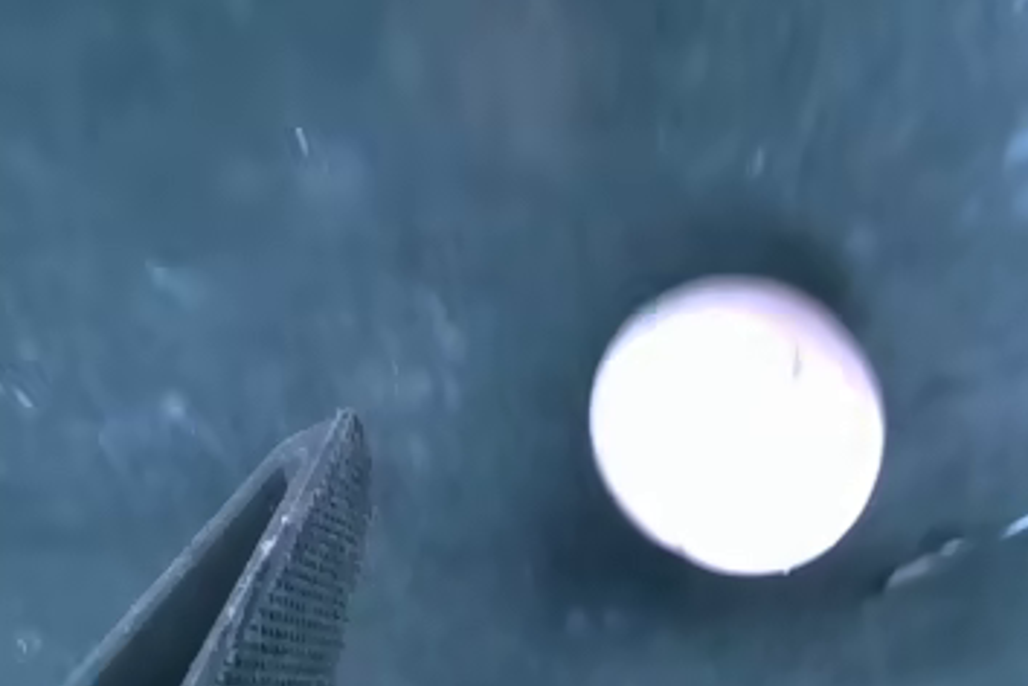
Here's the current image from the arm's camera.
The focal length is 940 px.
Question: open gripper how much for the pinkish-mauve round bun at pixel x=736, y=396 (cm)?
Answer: 6.8cm.

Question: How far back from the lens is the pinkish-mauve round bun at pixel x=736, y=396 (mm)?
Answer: 199mm.

